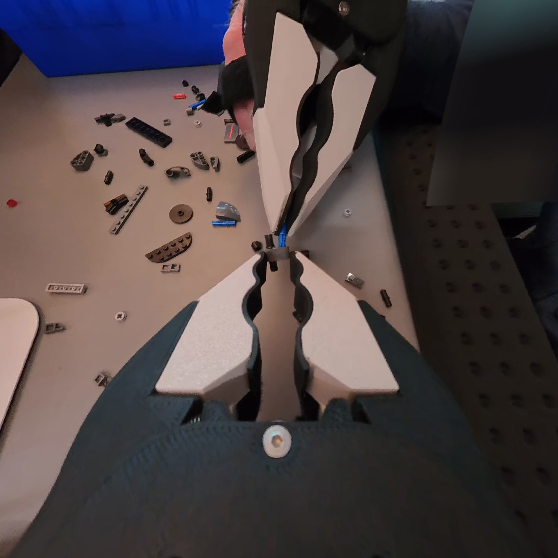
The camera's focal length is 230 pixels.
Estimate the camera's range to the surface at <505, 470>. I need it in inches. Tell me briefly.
The z-distance from the camera to the surface at <505, 470> is 6.0 in.
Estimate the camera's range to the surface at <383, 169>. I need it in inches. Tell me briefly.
The z-distance from the camera to the surface at <383, 169> is 10.4 in.
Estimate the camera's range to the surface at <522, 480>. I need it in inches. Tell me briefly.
The z-distance from the camera to the surface at <522, 480> is 5.9 in.
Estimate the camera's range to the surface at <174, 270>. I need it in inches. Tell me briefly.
The z-distance from the camera to the surface at <174, 270> is 8.7 in.
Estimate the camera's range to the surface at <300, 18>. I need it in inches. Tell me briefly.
The z-distance from the camera to the surface at <300, 18> is 4.7 in.
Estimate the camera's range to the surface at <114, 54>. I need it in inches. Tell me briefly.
The z-distance from the camera to the surface at <114, 54> is 12.5 in.
